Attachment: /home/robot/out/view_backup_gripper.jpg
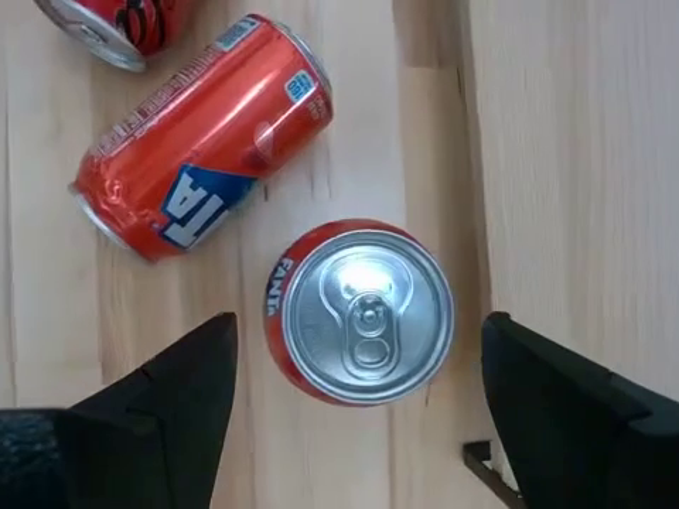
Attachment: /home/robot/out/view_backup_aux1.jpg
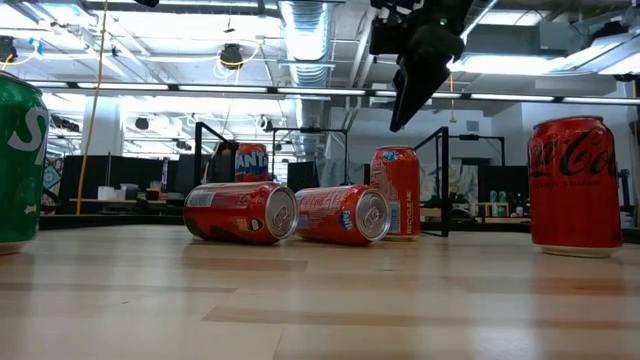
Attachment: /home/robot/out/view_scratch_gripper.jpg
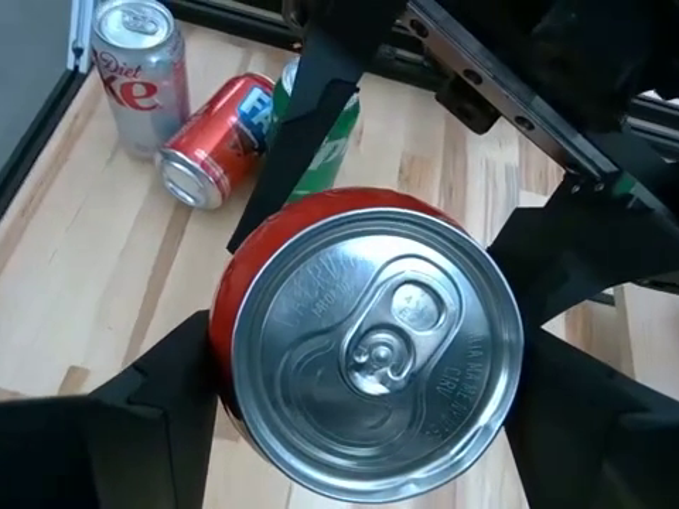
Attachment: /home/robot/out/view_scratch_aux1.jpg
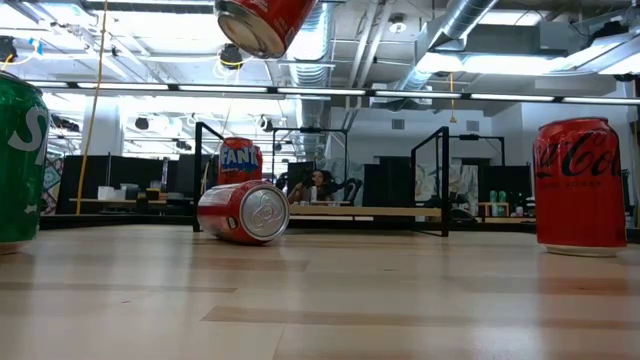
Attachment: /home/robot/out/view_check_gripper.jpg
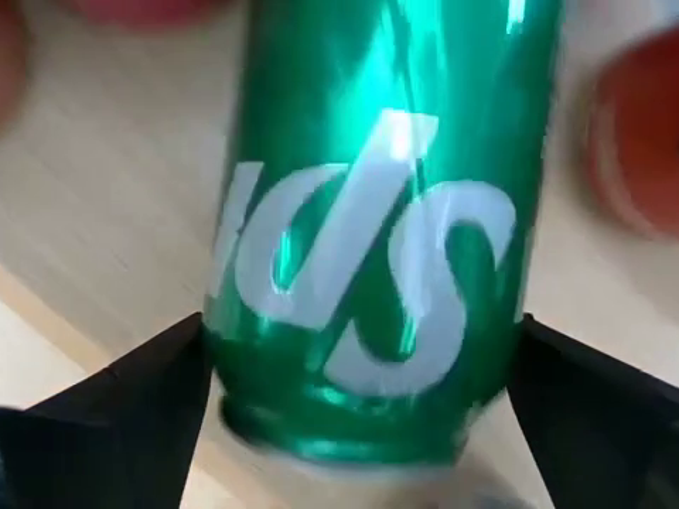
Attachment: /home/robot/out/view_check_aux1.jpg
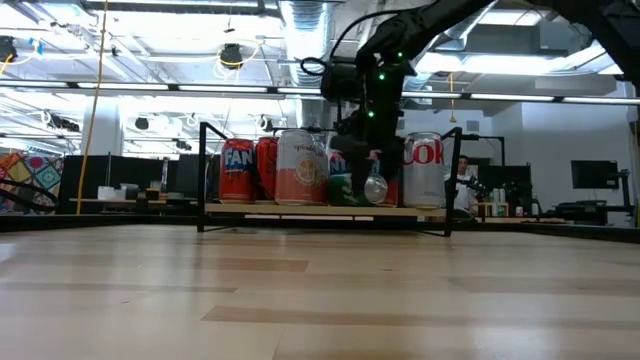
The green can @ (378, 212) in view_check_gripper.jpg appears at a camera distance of 7.1cm.
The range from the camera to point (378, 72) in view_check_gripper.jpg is 6.8cm.
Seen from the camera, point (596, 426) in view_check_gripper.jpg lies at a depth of 7.5cm.
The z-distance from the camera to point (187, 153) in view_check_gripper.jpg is 15.6cm.
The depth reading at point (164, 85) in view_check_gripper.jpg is 15.2cm.
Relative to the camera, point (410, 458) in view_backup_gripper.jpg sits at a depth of 25.9cm.
